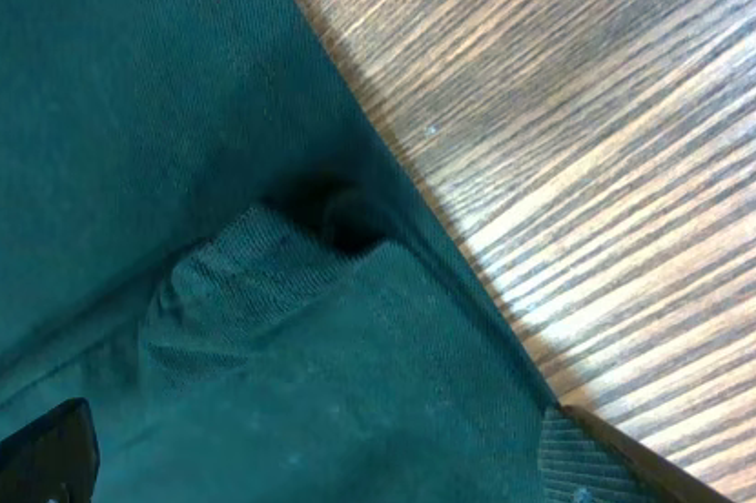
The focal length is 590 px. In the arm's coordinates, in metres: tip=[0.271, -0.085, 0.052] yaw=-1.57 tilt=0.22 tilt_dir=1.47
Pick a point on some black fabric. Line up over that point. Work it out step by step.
Black fabric: pixel (88, 203)
Going straight down, the gripper lands at: (383, 262)
Error right in the picture ≈ -0.085 m
Error up in the picture ≈ 0.006 m
Picture right, in the arm's axes = (cos(yaw), sin(yaw)) = (cos(-1.57), sin(-1.57)) = (0.001, -1.000)
Picture up, in the arm's axes = (-sin(yaw), cos(yaw)) = (1.000, 0.001)
Move = error right × picture right + error up × picture up = -0.085 × (0.001, -1.000) + 0.006 × (1.000, 0.001) = (0.006, 0.085) m
Goal = tip + move = (0.271, -0.085) + (0.006, 0.085) = (0.277, 0.000) m
Distance to move = √(0.006² + 0.085²) = 0.085 m
Already lined up (within 0.02 m)? 0.085 ≥ 0.02, so no
